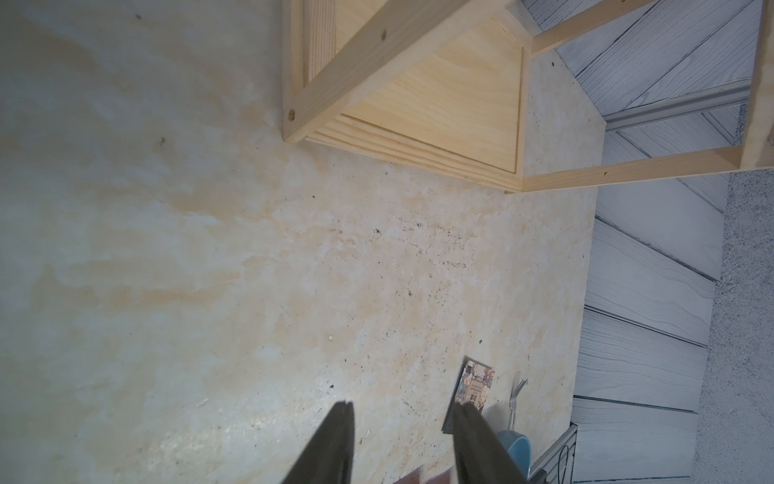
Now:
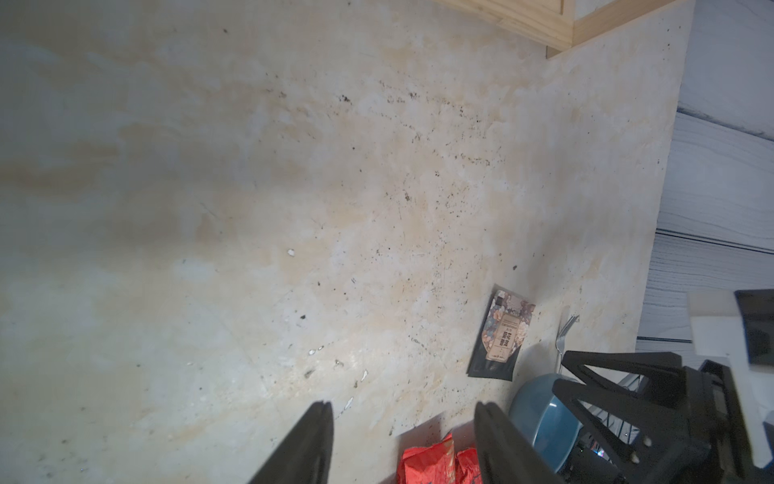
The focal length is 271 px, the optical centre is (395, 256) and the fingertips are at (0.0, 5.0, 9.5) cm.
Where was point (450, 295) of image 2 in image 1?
[433, 365]
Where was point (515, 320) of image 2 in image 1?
[479, 384]
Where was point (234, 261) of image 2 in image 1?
[293, 346]
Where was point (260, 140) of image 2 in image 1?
[322, 262]
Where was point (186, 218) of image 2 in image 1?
[269, 317]
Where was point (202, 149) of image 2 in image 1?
[288, 270]
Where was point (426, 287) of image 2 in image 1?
[417, 360]
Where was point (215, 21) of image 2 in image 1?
[308, 191]
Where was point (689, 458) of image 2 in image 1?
out of view
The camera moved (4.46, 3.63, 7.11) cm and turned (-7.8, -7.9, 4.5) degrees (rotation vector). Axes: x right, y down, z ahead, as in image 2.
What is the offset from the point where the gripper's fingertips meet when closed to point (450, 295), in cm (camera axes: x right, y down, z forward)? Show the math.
In image 1: (433, 365)
Lens distortion: small, but non-square pixels can throw off triangulation
Estimated depth ≈ 24.2 cm
Right of the camera ≈ 4.9 cm
Down from the camera ≈ 3.3 cm
Offset = (right, down, depth) - fingertips = (4.9, 3.3, 24.2) - (0.0, 5.0, 9.5) = (4.9, -1.7, 14.7) cm
Between the fingers? no
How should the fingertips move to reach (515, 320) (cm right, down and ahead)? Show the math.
In image 1: (479, 384)
Lens distortion: small, but non-square pixels can throw off triangulation
Estimated depth ≈ 29.5 cm
Right of the camera ≈ 12.9 cm
Down from the camera ≈ 6.4 cm
Offset = (right, down, depth) - fingertips = (12.9, 6.4, 29.5) - (0.0, 5.0, 9.5) = (12.9, 1.4, 20.0) cm
Between the fingers? no
